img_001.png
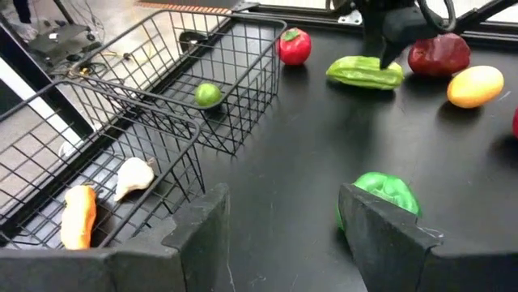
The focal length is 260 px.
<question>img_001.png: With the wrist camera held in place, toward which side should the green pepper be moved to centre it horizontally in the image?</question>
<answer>Left</answer>
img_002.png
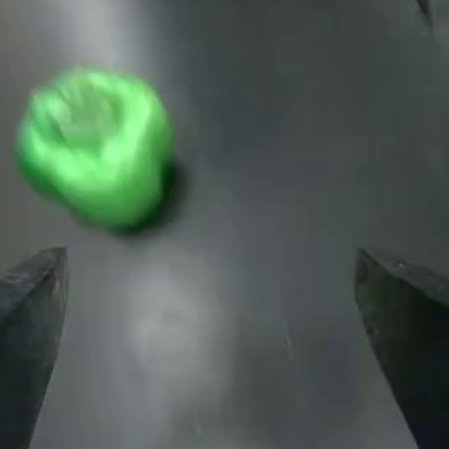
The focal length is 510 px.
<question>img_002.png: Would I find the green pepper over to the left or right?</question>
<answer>Left</answer>
